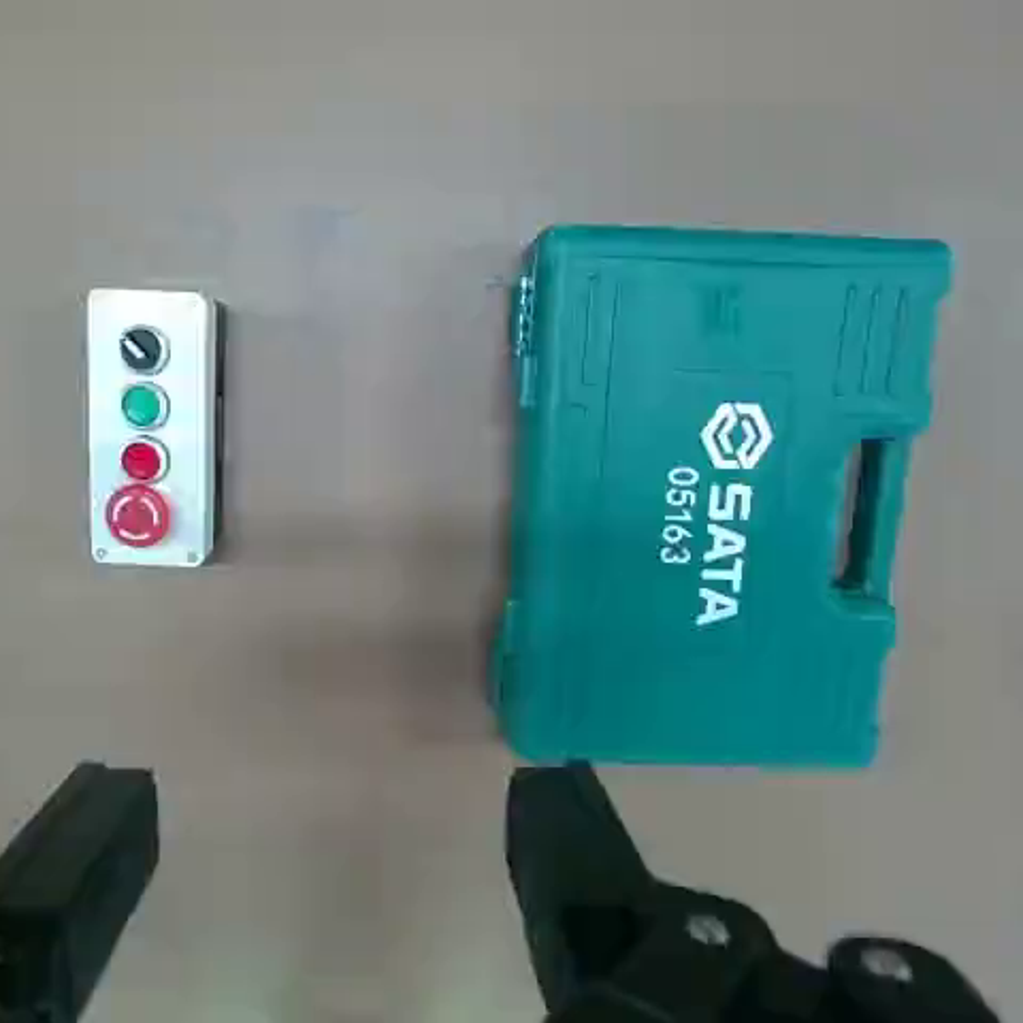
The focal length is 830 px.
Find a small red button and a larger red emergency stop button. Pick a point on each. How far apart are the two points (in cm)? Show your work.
Small red button: pixel (139, 459), depth ≈ 49.9 cm
Larger red emergency stop button: pixel (135, 512), depth ≈ 49.8 cm
Offset across the image ≈ 3.2 cm
Depth offset = 49.9 − 49.8 = 0.1 cm
Total distance = √(offset across the image² + depth offset²) = √(3.2² + 0.1²) = 3.2 cm
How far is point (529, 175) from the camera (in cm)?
54.2
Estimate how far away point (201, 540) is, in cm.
51.9
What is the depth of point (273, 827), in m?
0.63
